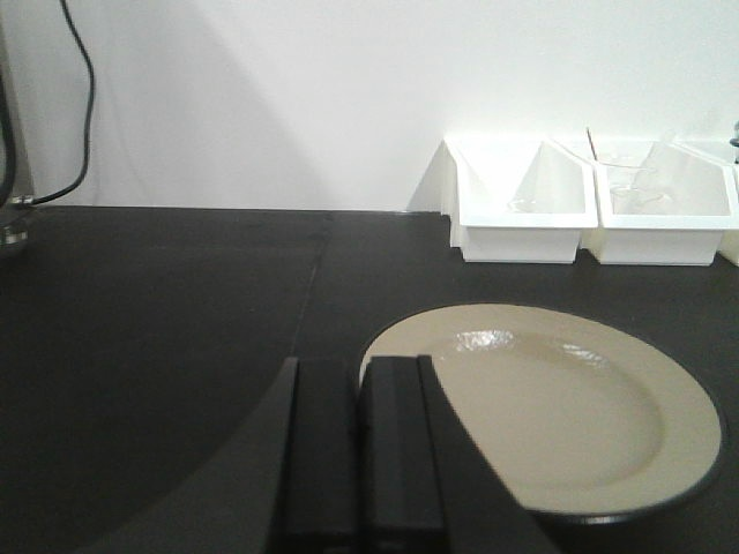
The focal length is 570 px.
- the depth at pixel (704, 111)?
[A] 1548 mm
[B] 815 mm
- [B]
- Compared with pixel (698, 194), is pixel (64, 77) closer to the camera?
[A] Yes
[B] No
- [B]
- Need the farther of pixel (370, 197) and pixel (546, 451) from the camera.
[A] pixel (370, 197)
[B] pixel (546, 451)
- [A]
